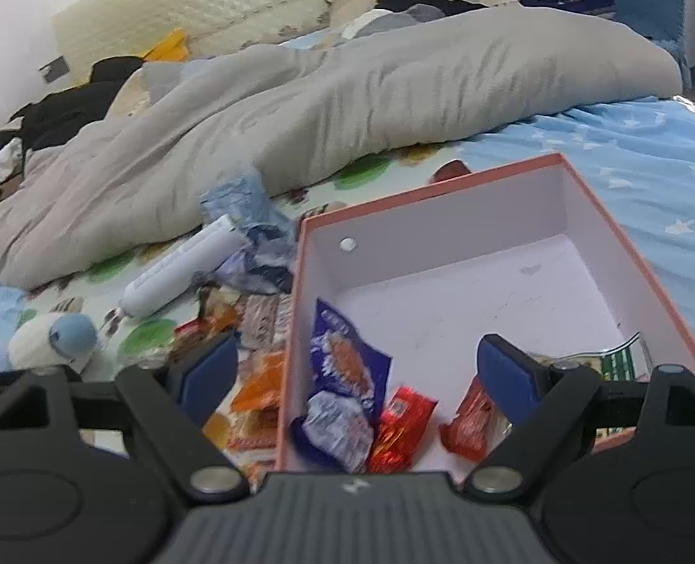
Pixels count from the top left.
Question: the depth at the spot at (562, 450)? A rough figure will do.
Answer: 68 millimetres

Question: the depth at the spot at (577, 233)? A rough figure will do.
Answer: 512 millimetres

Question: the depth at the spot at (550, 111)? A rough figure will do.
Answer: 748 millimetres

